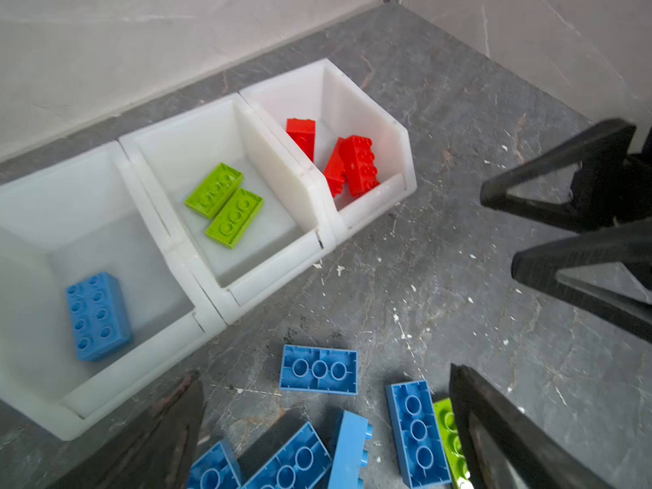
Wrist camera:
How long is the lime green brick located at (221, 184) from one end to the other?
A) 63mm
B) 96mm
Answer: A) 63mm
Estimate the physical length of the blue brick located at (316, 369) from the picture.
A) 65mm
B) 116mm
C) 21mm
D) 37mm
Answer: A) 65mm
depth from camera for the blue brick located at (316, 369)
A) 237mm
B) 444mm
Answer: A) 237mm
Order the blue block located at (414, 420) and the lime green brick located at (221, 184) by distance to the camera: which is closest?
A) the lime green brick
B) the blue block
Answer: B) the blue block
